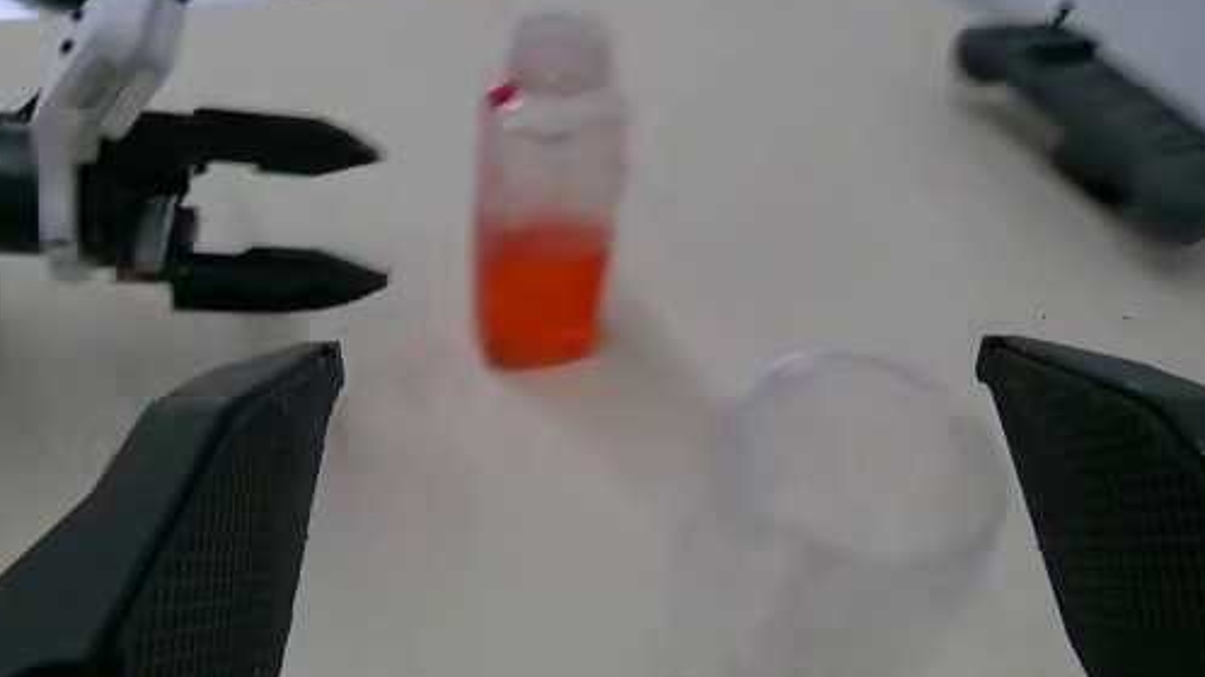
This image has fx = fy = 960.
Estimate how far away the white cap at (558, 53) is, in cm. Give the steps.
Real size ≈ 3.9 cm
Edge pixels: (511, 53), (610, 53)
Size in the image = 610 - 511 = 99 px
Distance = focal length * real size / size in the image = 960 * 3.9 / 99 = 37.8 cm
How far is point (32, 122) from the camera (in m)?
0.32
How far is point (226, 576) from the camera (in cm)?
7.1
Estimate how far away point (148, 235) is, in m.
0.35
